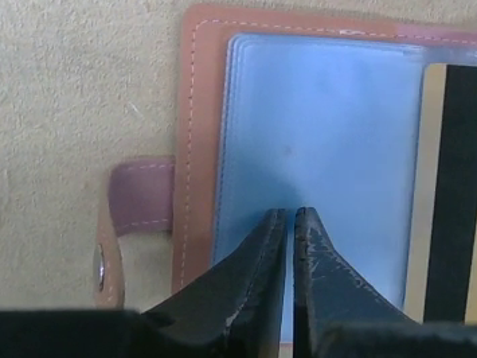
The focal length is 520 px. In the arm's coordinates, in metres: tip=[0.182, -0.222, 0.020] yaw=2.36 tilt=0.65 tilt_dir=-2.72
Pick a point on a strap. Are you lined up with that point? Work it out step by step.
Strap: at (137, 199)
Where the gripper would land if lowered straight down: (282, 207)
Error right in the image ~ -0.042 m
Error up in the image ~ 0.007 m
Image right, in the arm's axes = (cos(yaw), sin(yaw)) = (cos(2.36), sin(2.36)) = (-0.710, 0.704)
Image up, in the arm's axes = (-sin(yaw), cos(yaw)) = (-0.704, -0.710)
Move = error right * image right + error up * image up = -0.042 * (-0.710, 0.704) + 0.007 * (-0.704, -0.710) = (0.025, -0.035) m
Goal = tip + move = (0.182, -0.222) + (0.025, -0.035) = (0.207, -0.257) m
Length of the move = sqrt(0.025**2 + (-0.035)**2) = 0.043 m
Lined up (within 0.02 m)? 0.043 >= 0.02, so no
